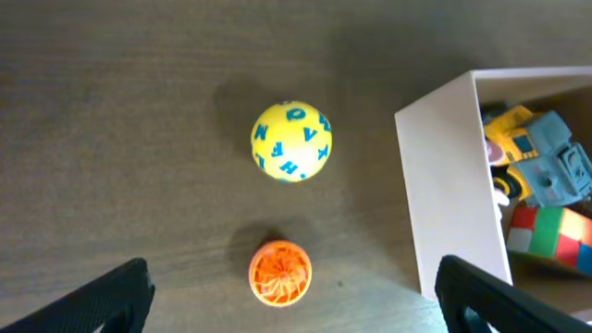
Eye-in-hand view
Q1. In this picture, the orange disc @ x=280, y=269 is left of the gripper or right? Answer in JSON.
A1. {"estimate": "left"}

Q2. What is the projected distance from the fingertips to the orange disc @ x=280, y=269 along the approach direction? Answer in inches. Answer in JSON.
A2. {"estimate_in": 4.3}

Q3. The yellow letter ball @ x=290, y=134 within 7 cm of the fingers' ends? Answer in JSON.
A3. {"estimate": false}

